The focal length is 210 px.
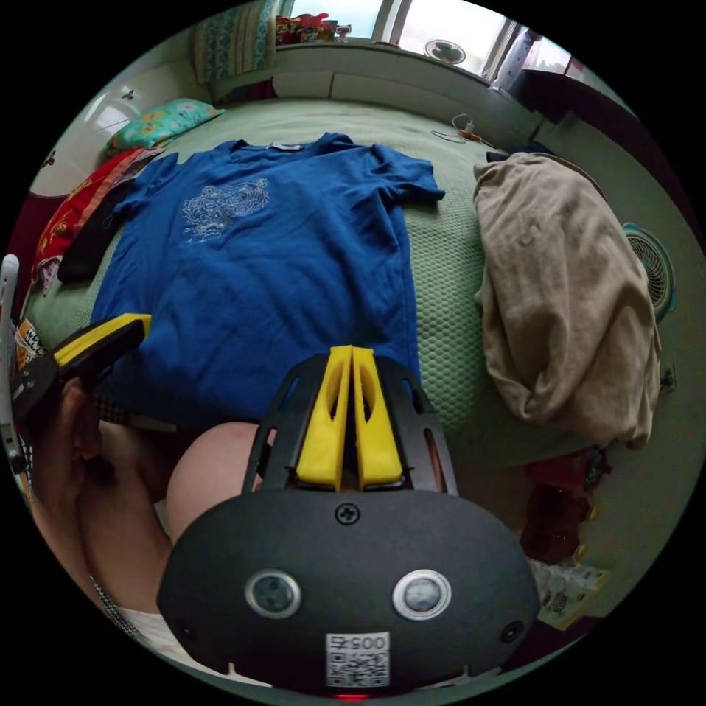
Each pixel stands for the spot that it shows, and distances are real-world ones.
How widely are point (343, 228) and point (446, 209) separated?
7.81 inches

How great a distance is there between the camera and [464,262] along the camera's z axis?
24.8 cm

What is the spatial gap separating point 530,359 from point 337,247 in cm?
23.8

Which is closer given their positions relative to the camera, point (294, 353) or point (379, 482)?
point (379, 482)

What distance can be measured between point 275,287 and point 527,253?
0.261 m

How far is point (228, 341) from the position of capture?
200 mm

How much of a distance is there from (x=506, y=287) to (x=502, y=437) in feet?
0.568

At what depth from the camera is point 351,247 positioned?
0.239m

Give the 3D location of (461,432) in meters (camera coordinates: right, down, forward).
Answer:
(0.121, 0.088, 0.200)

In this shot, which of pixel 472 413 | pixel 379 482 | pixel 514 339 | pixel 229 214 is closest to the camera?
pixel 379 482

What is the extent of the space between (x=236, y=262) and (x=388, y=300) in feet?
0.655

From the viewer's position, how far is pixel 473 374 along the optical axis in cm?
20.5

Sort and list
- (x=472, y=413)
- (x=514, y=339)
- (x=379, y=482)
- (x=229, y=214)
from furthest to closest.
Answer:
(x=229, y=214), (x=472, y=413), (x=514, y=339), (x=379, y=482)

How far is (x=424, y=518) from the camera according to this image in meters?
0.041

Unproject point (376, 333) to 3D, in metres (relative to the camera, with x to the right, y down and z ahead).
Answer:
(0.025, -0.021, 0.215)

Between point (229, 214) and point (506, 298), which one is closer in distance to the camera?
point (506, 298)

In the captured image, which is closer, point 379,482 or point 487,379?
point 379,482

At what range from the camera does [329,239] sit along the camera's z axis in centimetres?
24.3

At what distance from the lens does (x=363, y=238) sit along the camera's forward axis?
0.251m

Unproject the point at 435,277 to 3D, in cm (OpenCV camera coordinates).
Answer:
(10.4, -9.6, 24.0)

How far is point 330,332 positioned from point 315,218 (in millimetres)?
177

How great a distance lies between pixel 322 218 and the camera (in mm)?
255

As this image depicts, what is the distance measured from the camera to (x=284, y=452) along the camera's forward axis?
64 millimetres
